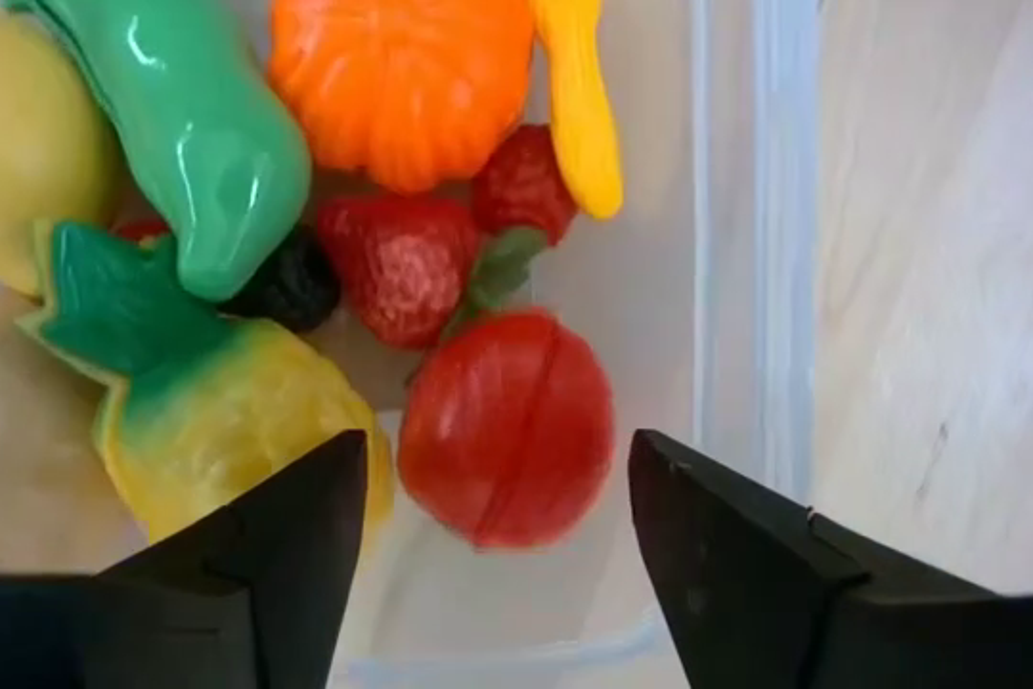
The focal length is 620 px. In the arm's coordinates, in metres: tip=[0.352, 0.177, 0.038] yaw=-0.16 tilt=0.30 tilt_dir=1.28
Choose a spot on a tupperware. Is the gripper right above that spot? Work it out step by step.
Tupperware: pixel (676, 284)
Going straight down, the gripper lands at: (503, 458)
Gap right in the picture ≈ 0.048 m
Gap up in the picture ≈ 0.033 m
Picture right, in the arm's axes = (cos(yaw), sin(yaw)) = (cos(-0.16), sin(-0.16)) = (0.987, -0.159)
Picture up, in the arm's axes = (-sin(yaw), cos(yaw)) = (0.159, 0.987)
Move = gap right · picture right + gap up · picture up = 0.048 · (0.987, -0.159) + 0.033 · (0.159, 0.987) = (0.053, 0.025) m
Goal = tip + move = (0.352, 0.177) + (0.053, 0.025) = (0.405, 0.202) m
Distance to move = √(0.053² + 0.025²) = 0.059 m
Lined up (within 0.02 m)? 0.059 ≥ 0.02, so no
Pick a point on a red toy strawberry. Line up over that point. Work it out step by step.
Red toy strawberry: pixel (519, 192)
Going straight down, the gripper lands at: (503, 458)
Gap right in the picture ≈ 0.005 m
Gap up in the picture ≈ 0.050 m
Picture right, in the arm's axes = (cos(yaw), sin(yaw)) = (cos(-0.16), sin(-0.16)) = (0.987, -0.159)
Picture up, in the arm's axes = (-sin(yaw), cos(yaw)) = (0.159, 0.987)
Move = gap right · picture right + gap up · picture up = 0.005 · (0.987, -0.159) + 0.050 · (0.159, 0.987) = (0.013, 0.049) m
Goal = tip + move = (0.352, 0.177) + (0.013, 0.049) = (0.365, 0.226) m
Distance to move = √(0.013² + 0.049²) = 0.051 m
Lined up before moving (within 0.02 m)? 0.051 ≥ 0.02, so no
